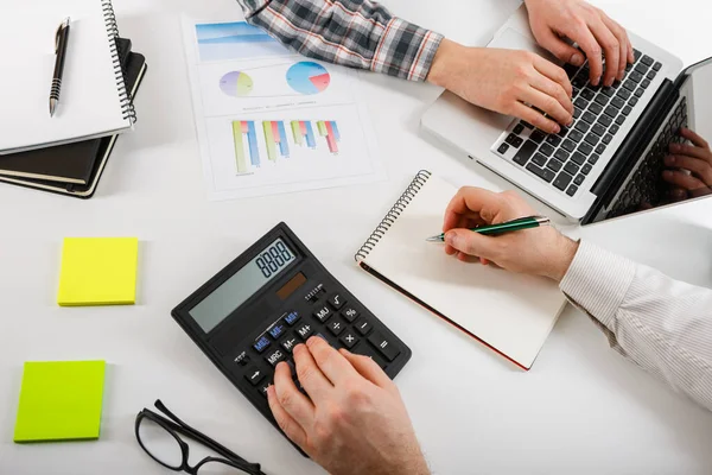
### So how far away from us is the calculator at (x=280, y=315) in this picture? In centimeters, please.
91.8 cm

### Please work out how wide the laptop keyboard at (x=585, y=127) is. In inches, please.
3.8 in

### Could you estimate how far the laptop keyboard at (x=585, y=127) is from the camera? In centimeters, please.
105.1 cm

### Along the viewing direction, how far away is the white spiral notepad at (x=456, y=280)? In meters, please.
0.966 m

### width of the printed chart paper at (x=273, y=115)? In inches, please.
9.2 in

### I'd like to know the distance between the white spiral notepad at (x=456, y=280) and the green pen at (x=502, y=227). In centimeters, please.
6.9 cm

